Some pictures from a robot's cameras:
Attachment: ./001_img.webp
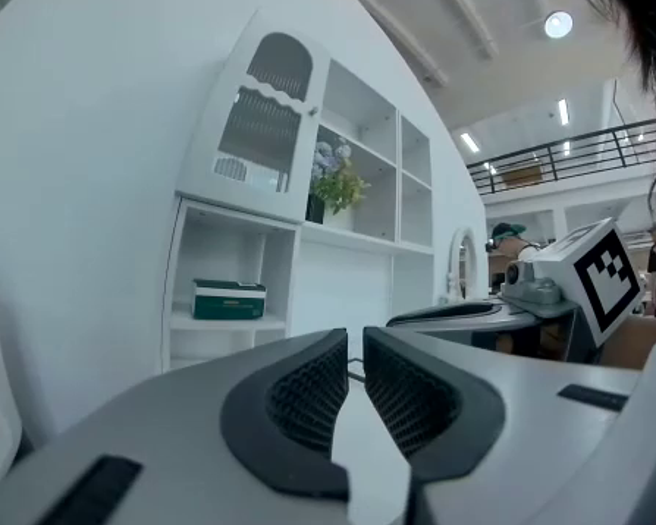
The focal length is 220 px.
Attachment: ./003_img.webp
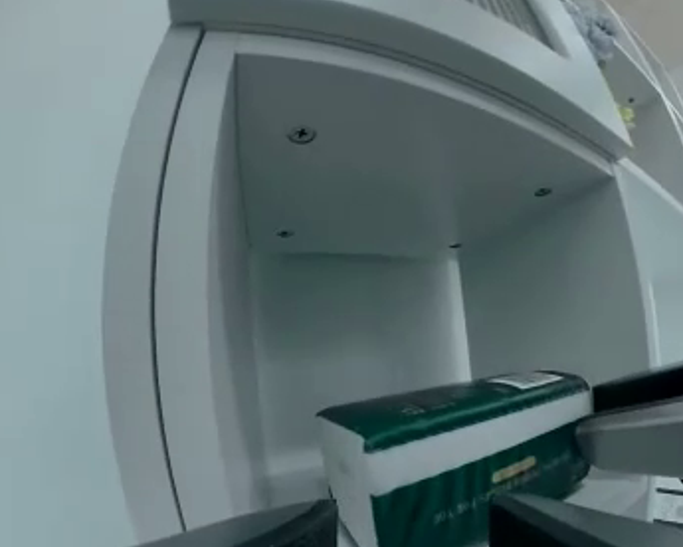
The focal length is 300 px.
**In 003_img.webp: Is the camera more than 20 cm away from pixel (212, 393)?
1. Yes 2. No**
2.

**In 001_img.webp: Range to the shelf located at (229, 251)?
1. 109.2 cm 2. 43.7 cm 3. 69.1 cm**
3.

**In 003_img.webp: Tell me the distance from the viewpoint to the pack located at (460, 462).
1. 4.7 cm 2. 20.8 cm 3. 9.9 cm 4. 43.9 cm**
3.

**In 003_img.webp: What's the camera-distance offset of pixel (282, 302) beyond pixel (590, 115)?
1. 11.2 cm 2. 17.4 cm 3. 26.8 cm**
2.

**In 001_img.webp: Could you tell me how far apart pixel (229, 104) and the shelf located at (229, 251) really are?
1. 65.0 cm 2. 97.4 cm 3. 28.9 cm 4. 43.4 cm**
4.

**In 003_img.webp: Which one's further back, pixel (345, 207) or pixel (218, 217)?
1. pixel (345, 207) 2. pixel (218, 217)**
1.

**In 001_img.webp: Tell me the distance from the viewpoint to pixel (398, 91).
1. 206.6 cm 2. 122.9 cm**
2.

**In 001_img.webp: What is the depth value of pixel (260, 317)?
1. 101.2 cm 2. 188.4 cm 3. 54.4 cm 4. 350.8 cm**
3.

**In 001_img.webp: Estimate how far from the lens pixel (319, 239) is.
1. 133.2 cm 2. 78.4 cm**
2.

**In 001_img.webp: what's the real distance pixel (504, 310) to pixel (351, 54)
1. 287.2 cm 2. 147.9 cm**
2.

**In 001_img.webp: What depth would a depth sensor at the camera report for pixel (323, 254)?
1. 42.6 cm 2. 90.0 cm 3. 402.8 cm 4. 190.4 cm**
2.

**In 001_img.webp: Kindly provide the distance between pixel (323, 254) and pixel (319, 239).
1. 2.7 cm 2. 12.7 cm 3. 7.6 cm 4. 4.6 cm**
2.

